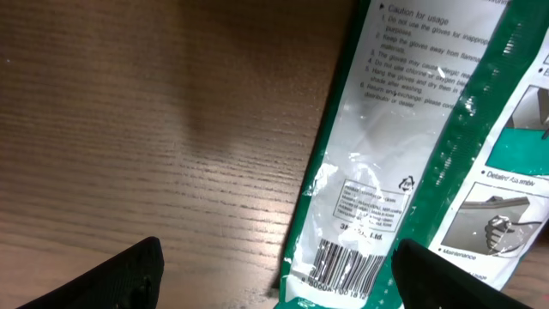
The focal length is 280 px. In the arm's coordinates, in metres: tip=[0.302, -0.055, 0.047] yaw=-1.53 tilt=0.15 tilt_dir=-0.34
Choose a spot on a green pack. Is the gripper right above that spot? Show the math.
Green pack: at (427, 172)
Going straight down, the gripper lands at: (269, 187)
Offset right in the image ~ 0.075 m
Offset up in the image ~ 0.013 m
Image right, in the arm's axes = (cos(yaw), sin(yaw)) = (cos(-1.53), sin(-1.53)) = (0.041, -0.999)
Image up, in the arm's axes = (-sin(yaw), cos(yaw)) = (0.999, 0.041)
Move = offset right * image right + offset up * image up = 0.075 * (0.041, -0.999) + 0.013 * (0.999, 0.041) = (0.016, -0.074) m
New position = tip + move = (0.302, -0.055) + (0.016, -0.074) = (0.318, -0.129) m
Distance to move = sqrt(0.016**2 + (-0.074)**2) = 0.076 m
Lined up (within 0.02 m)? 0.076 >= 0.02, so no
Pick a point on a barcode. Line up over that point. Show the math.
Barcode: at (346, 270)
Going straight down, the gripper lands at: (269, 187)
Offset right in the image ~ 0.041 m
Offset up in the image ~ -0.046 m
Image right, in the arm's axes = (cos(yaw), sin(yaw)) = (cos(-1.53), sin(-1.53)) = (0.041, -0.999)
Image up, in the arm's axes = (-sin(yaw), cos(yaw)) = (0.999, 0.041)
Move = offset right * image right + offset up * image up = 0.041 * (0.041, -0.999) + (-0.046) * (0.999, 0.041) = (-0.044, -0.043) m
New position = tip + move = (0.302, -0.055) + (-0.044, -0.043) = (0.258, -0.098) m
Distance to move = sqrt((-0.044)**2 + (-0.043)**2) = 0.062 m
Lined up before moving (within 0.02 m)? 0.062 >= 0.02, so no
